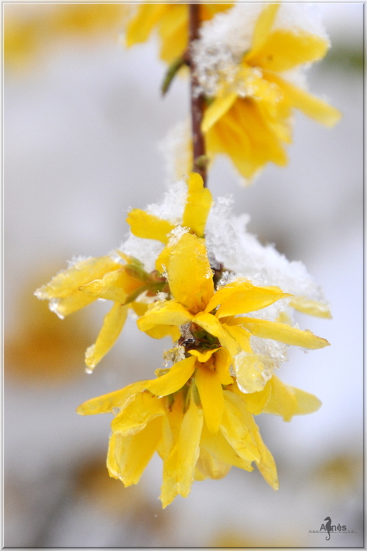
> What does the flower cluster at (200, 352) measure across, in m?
0.041 metres wide.
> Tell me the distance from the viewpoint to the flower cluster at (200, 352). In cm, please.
Around 9.5 centimetres.
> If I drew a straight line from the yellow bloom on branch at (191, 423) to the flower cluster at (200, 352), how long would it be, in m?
Around 0.010 metres, point to point.
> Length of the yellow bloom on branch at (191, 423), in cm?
Somewhere around 3.5 centimetres.
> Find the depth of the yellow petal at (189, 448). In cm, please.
Maybe 9.1 centimetres.
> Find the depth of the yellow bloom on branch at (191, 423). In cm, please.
9.3 centimetres, roughly.
